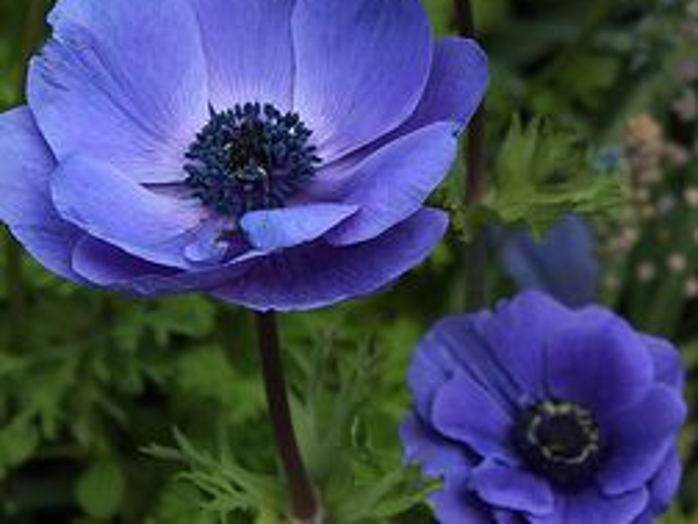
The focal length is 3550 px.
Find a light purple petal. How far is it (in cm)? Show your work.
Pixel: (333, 270)
Edges: (222, 300), (441, 237)
Apparent span = √((441 - 222)² + (300 - 237)²) = 228 px
True span ≈ 2.8 cm
Depth = focal length · true span / apparent span = 3550 · 2.8 / 228 = 43.6 cm
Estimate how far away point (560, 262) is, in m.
0.599
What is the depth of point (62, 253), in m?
0.445
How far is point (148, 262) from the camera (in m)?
0.442
